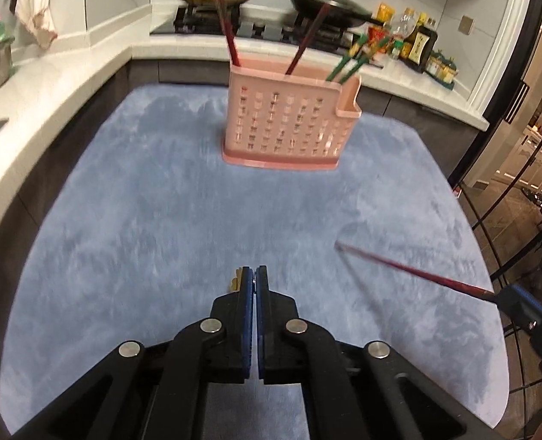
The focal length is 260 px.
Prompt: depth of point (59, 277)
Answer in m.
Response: approx. 0.220 meters

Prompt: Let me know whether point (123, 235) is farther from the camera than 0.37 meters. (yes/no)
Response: no

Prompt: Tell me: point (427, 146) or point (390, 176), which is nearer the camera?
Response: point (390, 176)

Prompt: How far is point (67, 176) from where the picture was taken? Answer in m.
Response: approx. 0.385 meters

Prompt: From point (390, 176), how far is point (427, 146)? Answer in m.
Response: approx. 0.638 meters

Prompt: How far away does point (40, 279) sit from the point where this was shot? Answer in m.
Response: approx. 0.210 meters

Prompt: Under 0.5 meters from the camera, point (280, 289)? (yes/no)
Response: yes

